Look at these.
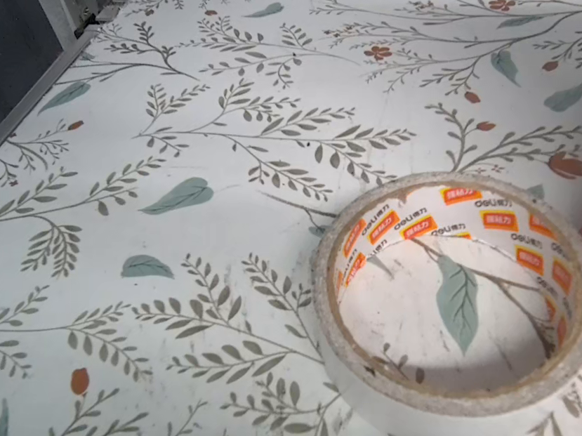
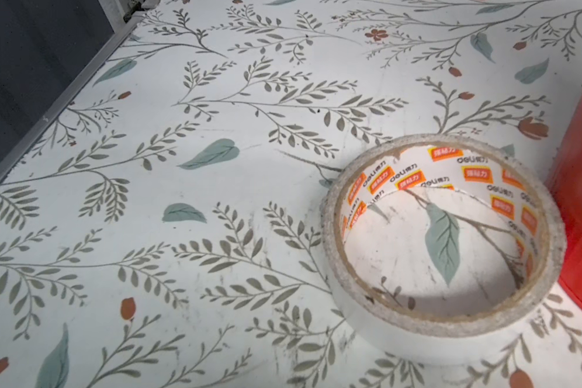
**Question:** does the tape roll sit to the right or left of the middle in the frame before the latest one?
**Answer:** Right

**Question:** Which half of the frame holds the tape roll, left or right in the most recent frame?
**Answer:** Right

